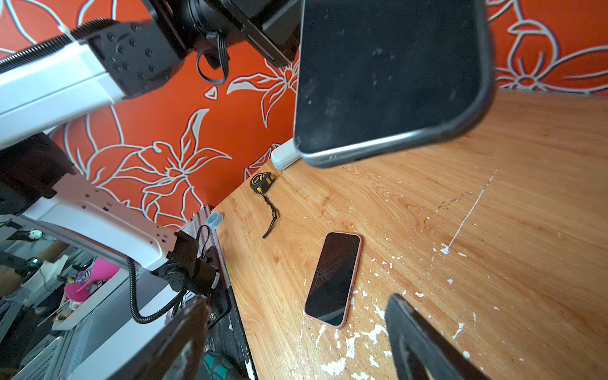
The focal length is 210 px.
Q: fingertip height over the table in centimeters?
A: 27.4 centimetres
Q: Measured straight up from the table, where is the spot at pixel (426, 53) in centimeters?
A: 32.8 centimetres
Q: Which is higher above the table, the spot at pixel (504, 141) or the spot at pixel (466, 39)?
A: The spot at pixel (466, 39)
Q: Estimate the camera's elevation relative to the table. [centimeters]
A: 36.5 centimetres
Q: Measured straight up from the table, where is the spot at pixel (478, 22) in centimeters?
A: 33.0 centimetres
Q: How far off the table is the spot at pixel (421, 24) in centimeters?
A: 33.4 centimetres
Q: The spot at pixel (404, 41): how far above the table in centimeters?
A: 33.2 centimetres
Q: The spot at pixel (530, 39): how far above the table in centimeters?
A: 7.8 centimetres
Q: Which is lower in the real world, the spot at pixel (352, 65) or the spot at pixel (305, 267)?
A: The spot at pixel (305, 267)
